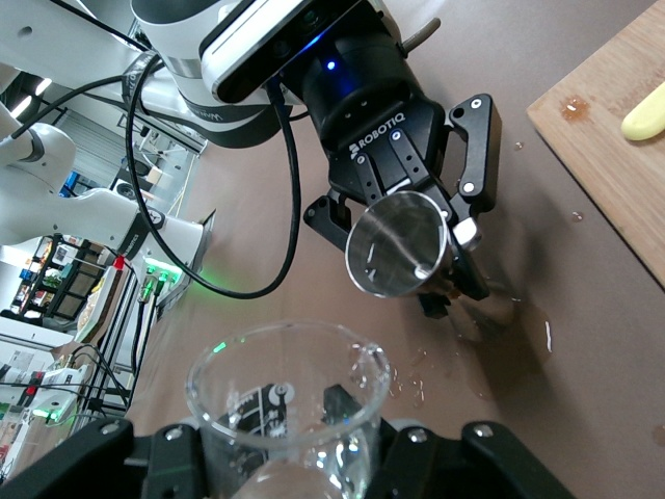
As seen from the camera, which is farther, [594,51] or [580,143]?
[594,51]

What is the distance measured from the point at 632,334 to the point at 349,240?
0.489ft

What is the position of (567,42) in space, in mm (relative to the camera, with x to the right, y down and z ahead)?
(182, -164, 312)

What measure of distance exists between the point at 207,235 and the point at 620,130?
824mm

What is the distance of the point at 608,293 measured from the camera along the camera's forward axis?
0.707 ft

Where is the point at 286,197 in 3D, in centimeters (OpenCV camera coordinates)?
(-7.7, -8.6, 63.6)

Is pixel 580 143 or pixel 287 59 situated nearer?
pixel 287 59

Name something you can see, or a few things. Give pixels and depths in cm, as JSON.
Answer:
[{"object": "cup", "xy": [287, 404], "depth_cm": 13.4}, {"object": "jigger", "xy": [400, 244], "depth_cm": 20.3}]

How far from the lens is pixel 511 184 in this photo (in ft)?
0.978

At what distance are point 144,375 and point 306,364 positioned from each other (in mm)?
813

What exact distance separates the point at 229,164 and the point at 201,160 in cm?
41.8

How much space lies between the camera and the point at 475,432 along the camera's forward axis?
0.104 metres

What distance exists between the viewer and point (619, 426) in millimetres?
188

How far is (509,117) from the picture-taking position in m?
0.328

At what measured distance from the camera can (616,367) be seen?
0.198 m

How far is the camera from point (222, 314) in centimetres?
63.7

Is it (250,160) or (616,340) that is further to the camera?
(250,160)

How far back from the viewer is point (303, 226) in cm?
54.1
